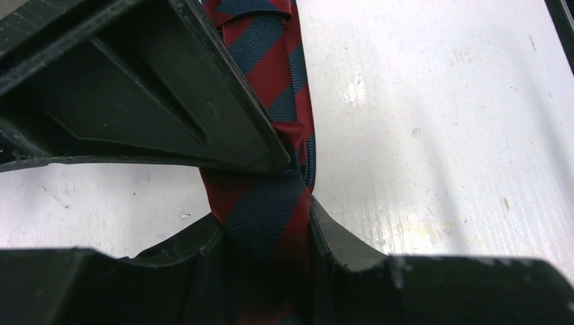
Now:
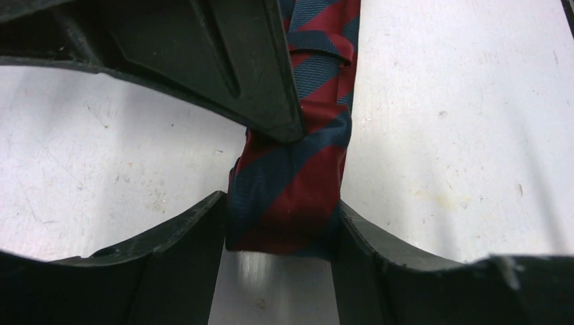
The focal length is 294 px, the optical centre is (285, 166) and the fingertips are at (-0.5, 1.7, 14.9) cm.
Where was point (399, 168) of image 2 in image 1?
[376, 202]
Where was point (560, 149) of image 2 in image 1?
[545, 151]
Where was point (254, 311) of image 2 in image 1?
out of view
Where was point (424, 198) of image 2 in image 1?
[405, 231]
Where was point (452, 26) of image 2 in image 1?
[416, 25]
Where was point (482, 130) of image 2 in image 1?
[460, 143]
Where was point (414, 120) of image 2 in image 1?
[386, 144]
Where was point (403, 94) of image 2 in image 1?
[371, 116]
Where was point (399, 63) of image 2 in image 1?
[362, 81]
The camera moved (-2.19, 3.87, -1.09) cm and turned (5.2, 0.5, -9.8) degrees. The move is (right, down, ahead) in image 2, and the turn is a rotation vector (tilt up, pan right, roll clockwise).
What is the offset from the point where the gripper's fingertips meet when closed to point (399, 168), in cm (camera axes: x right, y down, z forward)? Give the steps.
Same point in image 1: (376, 202)
Lens distortion: small
Without the rotation = (376, 202) rotated by (-5.2, -0.5, 9.8) degrees = (365, 244)
Disparity in y = 244 - 168 = 76 px
Pixels from centre = 244 - 166 = 78 px
Depth = (focal length * move down - pixels from centre * move ahead) / disparity = (294 * 3.87 - 78 * (-1.09)) / 76 = (1137.78 - (-85.02)) / 76 = 1222.8 / 76 = 16.1 cm
Right of the camera = (x - centre x) * depth / focal length = (399 - 285) * 16.1 / 294 = 6.2 cm
Down from the camera = (y - centre y) * depth / focal length = (168 - 166) * 16.1 / 294 = 0.1 cm
From the fingertips = (right, down, depth) - fingertips = (6.2, 0.1, 16.1) - (-0.5, 1.7, 14.9) = (6.7, -1.6, 1.2) cm
Between the fingers? no
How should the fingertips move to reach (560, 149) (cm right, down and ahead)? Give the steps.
Same point in image 1: (545, 151)
Lens distortion: small
Without the rotation = (545, 151) rotated by (-5.2, -0.5, 9.8) degrees = (539, 222)
Disparity in y = 222 - 149 = 73 px
Pixels from centre = 222 - 166 = 56 px
Depth = (focal length * move down - pixels from centre * move ahead) / disparity = (294 * 3.87 - 56 * (-1.09)) / 73 = (1137.78 - (-61.04)) / 73 = 1198.82 / 73 = 16.4 cm
Right of the camera ≈ 15.6 cm
Down from the camera ≈ -0.9 cm
From the fingertips = (right, down, depth) - fingertips = (15.6, -0.9, 16.4) - (-0.5, 1.7, 14.9) = (16.1, -2.6, 1.5) cm
Between the fingers? no
